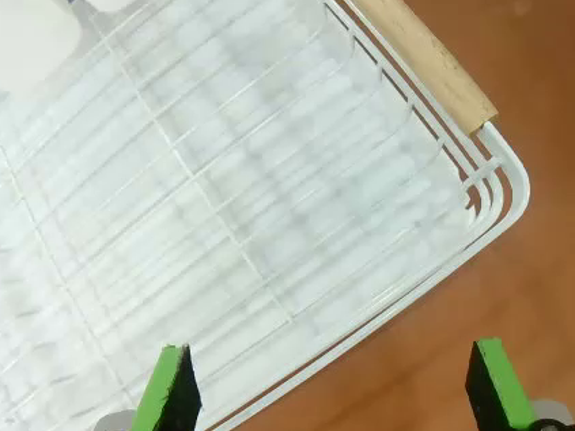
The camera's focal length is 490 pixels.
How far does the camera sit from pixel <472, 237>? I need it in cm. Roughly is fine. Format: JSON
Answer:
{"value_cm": 26}
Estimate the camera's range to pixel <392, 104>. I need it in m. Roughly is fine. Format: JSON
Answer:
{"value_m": 0.29}
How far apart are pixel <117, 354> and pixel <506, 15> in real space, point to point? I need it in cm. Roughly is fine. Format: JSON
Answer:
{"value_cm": 35}
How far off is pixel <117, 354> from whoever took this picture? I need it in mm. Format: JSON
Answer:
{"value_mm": 313}
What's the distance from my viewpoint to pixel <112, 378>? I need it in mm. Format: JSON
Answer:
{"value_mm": 312}
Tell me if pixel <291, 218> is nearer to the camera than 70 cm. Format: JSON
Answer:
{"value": true}
